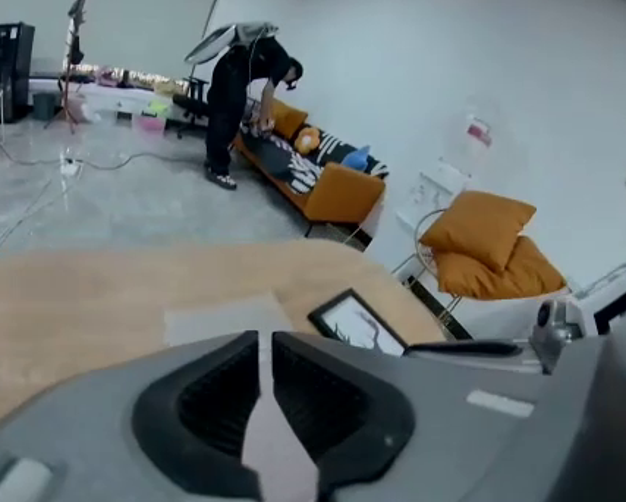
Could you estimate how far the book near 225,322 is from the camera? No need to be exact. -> 12 inches
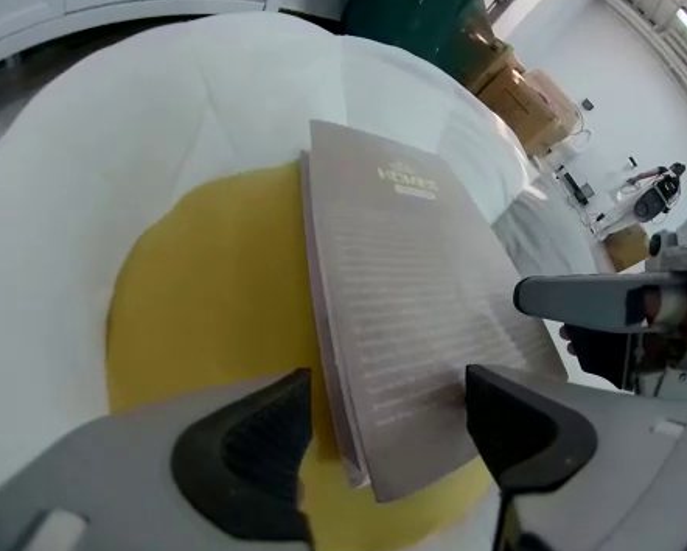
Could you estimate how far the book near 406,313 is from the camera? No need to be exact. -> 4 inches
